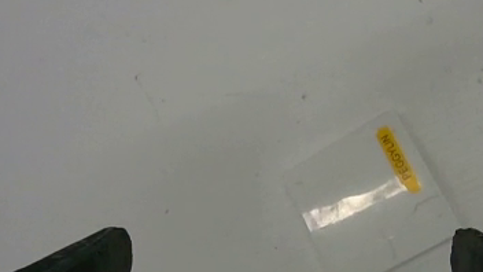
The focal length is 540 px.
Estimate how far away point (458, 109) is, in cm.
29.1
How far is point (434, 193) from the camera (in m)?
0.290
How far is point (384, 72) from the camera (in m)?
0.307
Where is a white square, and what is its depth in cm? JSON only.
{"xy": [371, 205], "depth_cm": 30.1}
